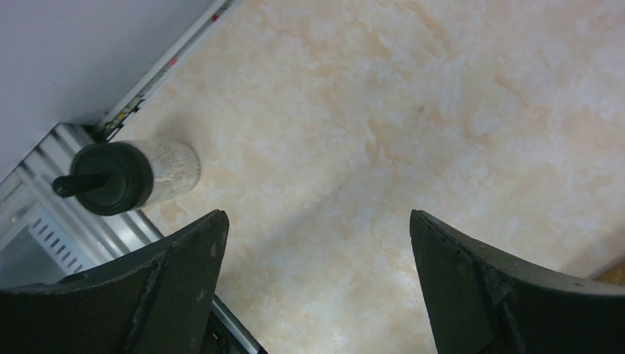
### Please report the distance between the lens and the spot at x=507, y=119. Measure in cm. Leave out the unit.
32.0

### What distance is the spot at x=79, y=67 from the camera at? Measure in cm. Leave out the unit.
33.0

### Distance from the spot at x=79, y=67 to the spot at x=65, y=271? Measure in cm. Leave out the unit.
25.1

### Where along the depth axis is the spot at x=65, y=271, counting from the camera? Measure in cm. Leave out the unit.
39.6

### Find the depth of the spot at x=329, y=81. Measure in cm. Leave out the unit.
33.6

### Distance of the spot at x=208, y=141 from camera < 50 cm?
Yes.

